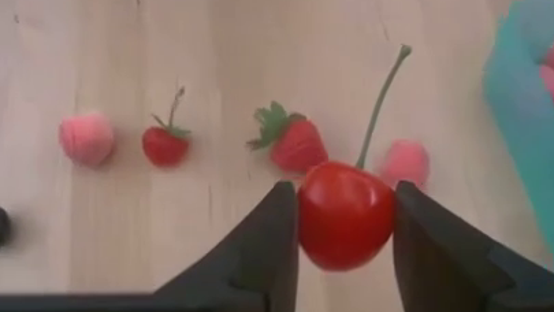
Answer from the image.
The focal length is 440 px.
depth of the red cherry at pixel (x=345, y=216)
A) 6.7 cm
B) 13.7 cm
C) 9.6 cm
C
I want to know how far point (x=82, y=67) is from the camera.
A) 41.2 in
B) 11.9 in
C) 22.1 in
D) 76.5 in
B
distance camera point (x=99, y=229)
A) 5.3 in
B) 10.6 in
B
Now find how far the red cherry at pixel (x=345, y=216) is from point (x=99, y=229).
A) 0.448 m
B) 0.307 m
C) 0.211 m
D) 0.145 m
C
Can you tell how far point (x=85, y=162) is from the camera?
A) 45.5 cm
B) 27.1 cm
B
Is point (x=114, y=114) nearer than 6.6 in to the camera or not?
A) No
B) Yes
A
